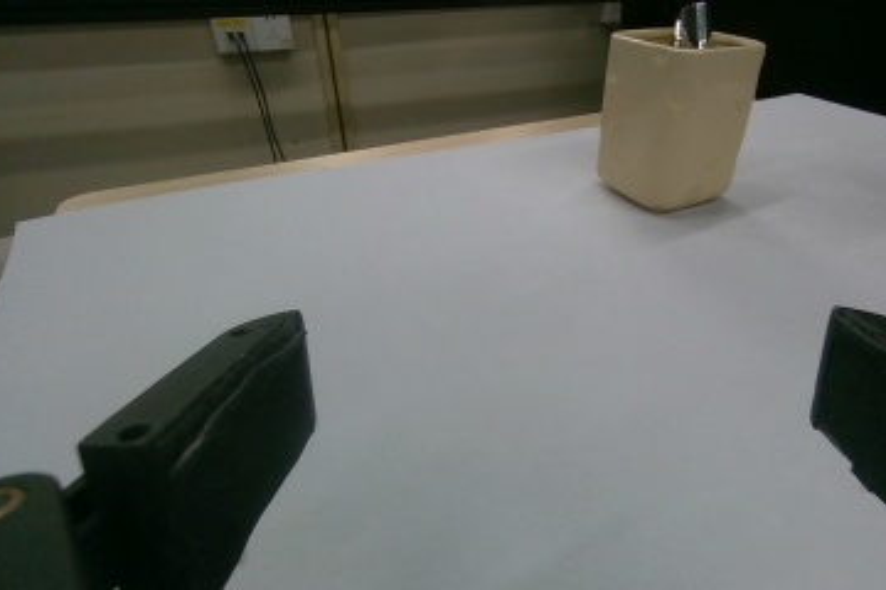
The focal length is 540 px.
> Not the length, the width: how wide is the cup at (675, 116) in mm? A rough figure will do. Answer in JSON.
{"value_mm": 94}
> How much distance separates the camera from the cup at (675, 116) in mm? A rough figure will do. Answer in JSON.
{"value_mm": 333}
